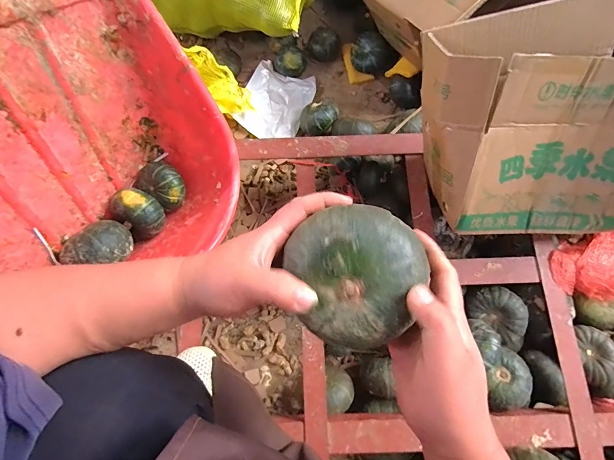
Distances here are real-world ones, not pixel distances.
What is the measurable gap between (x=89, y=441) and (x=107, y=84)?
53.1 cm

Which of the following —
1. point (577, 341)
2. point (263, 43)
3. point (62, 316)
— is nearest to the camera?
point (62, 316)

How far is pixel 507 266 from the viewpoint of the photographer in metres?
0.659

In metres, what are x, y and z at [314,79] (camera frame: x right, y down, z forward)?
(0.021, -0.437, 0.971)

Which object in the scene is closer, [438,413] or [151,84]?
[438,413]

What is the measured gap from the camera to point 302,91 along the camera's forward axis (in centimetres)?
91.9

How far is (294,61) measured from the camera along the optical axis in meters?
0.923

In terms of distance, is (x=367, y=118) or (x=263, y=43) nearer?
(x=367, y=118)

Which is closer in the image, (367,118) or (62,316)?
(62,316)

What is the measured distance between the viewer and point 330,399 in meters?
0.635

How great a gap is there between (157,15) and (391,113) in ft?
2.069

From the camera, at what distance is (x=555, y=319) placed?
634 mm

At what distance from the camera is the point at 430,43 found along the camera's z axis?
538 mm

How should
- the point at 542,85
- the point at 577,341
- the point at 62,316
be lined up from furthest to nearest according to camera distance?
the point at 577,341 → the point at 542,85 → the point at 62,316

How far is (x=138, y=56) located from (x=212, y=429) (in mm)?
558

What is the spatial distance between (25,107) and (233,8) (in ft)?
1.790

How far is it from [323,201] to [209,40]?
3.142 ft

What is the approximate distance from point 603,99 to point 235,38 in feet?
3.029

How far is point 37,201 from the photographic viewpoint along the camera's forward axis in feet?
1.785

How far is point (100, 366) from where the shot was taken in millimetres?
264

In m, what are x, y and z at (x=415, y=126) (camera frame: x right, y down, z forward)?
(0.259, -0.248, 0.795)

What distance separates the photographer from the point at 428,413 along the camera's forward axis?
0.210m

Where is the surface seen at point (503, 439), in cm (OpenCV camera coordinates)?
(33.9, 36.2, 57.6)
